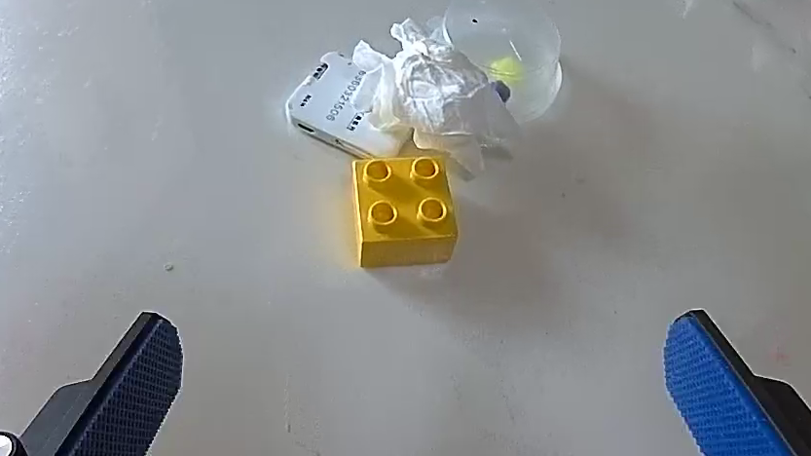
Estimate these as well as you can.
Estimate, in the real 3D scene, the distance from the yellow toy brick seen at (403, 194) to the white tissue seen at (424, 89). About 0.038 metres
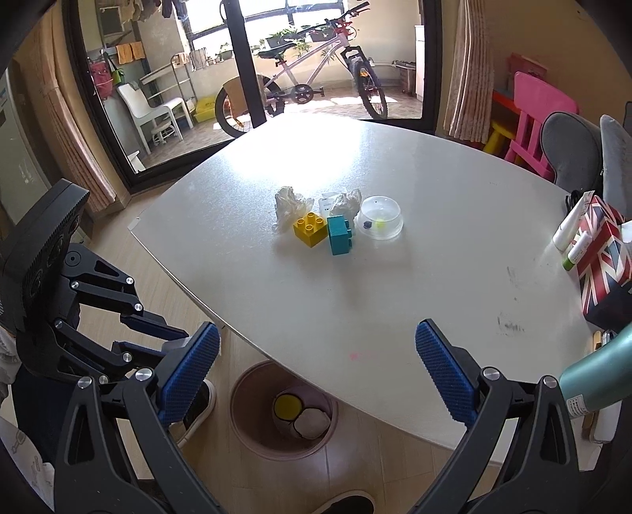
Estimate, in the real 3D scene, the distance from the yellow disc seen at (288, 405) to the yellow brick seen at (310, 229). About 0.485 metres
